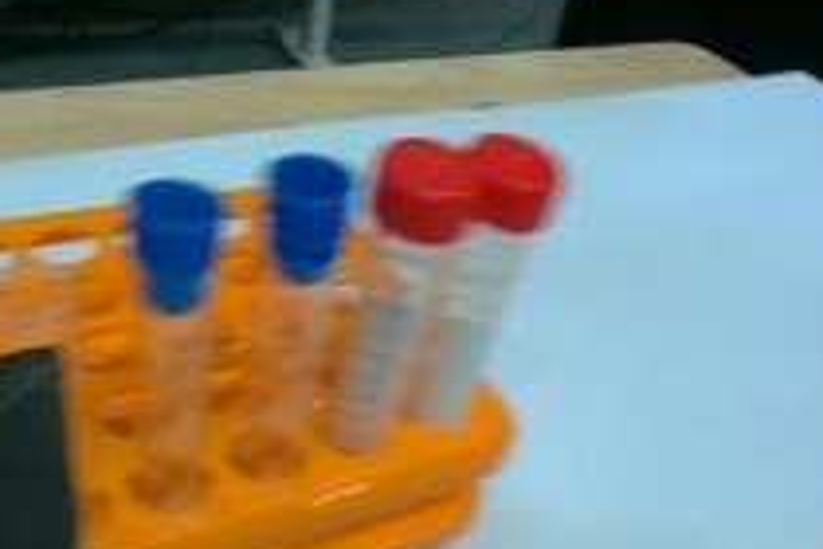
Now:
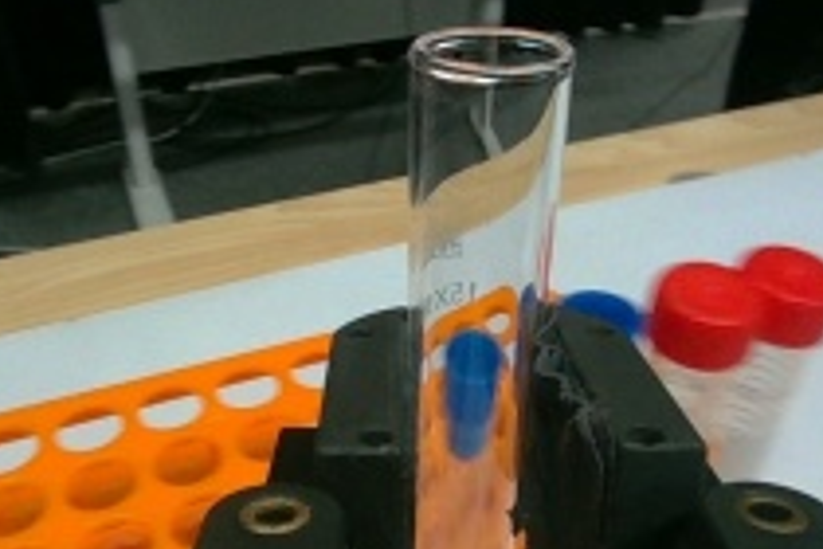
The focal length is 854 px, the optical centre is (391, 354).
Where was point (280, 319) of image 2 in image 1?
[35, 200]
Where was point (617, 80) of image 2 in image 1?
[450, 22]
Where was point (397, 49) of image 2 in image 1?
out of view
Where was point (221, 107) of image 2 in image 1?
[32, 0]
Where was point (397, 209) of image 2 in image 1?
[190, 108]
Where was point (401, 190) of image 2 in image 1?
[195, 88]
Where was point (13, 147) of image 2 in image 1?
out of view
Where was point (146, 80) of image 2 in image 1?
out of view
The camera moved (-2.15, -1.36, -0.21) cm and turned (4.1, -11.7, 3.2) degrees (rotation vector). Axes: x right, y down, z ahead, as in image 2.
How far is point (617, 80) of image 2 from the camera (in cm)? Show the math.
In image 1: (450, 22)
Lens distortion: small
Corrected for the turn = (450, 22) rotated by (-4.1, 11.7, -3.2) degrees = (609, 73)
Parallax in x = 609 - 617 = -8 px, too small to triangulate
Depth by eye ≈ 218.8 cm
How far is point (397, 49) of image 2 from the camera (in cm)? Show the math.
In image 1: out of view, so can't triangulate
Depth by eye ≈ 220.9 cm
